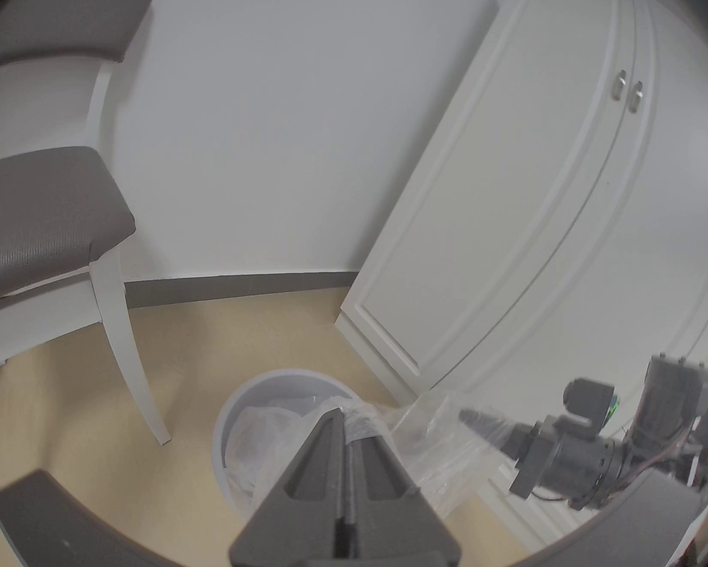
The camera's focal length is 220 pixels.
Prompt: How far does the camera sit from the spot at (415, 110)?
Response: ~0.672 m

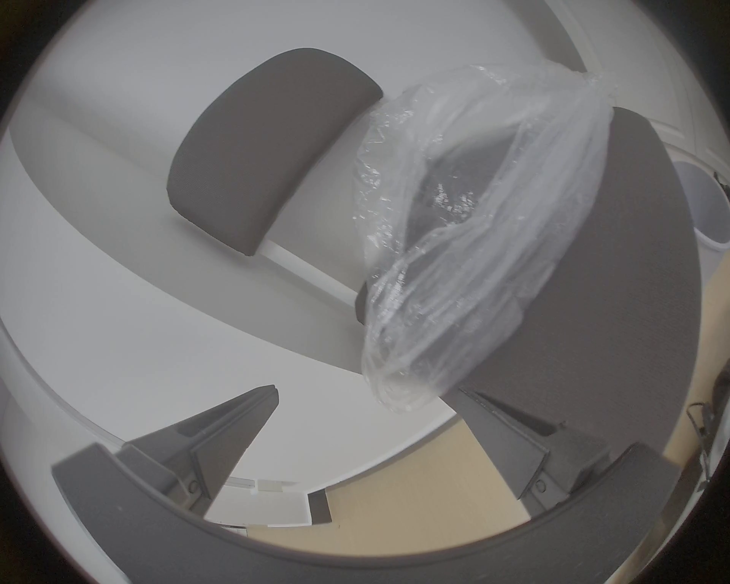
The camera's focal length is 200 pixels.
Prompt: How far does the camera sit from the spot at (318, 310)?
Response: ~0.306 m

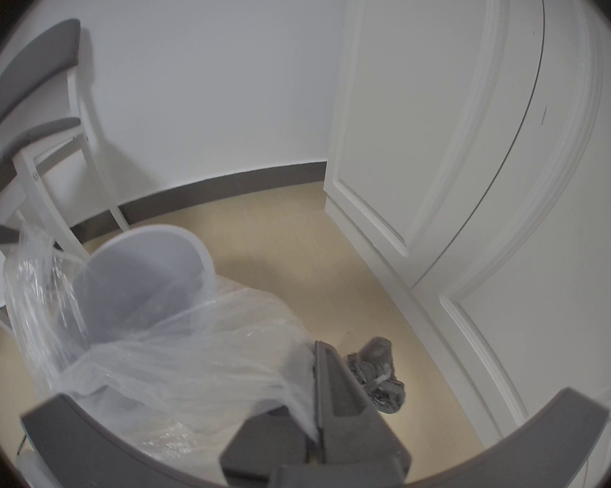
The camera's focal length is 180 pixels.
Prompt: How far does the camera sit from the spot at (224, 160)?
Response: ~0.581 m

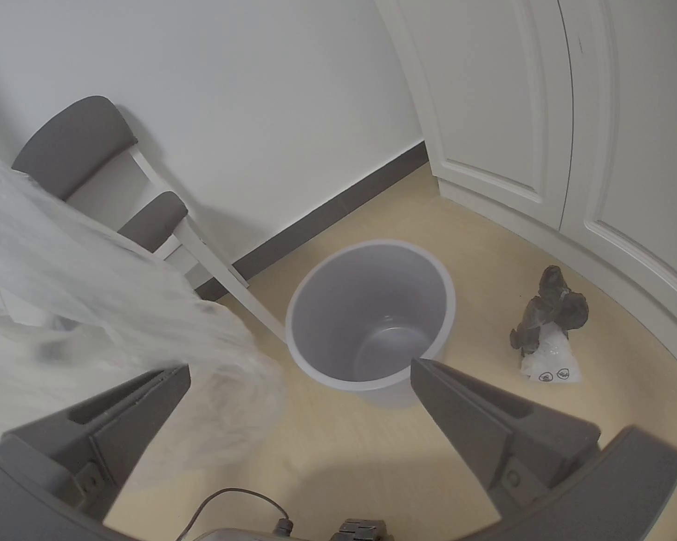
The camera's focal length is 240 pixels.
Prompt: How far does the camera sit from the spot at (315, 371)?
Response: ~0.277 m

